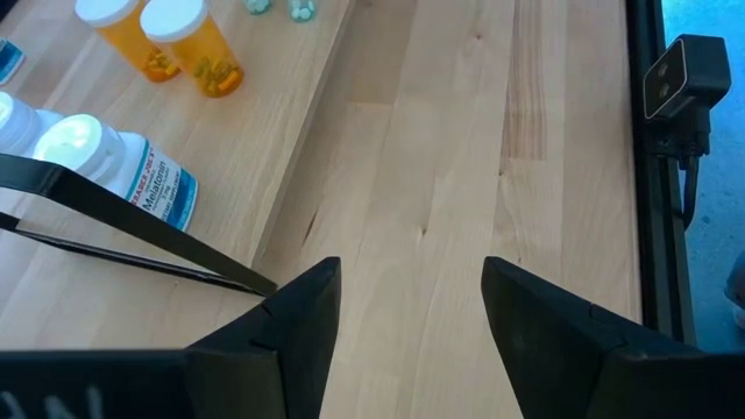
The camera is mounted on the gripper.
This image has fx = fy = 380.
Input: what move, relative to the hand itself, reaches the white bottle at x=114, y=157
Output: Left 15.0 centimetres, then up 1.5 centimetres, then forward 10.1 centimetres.
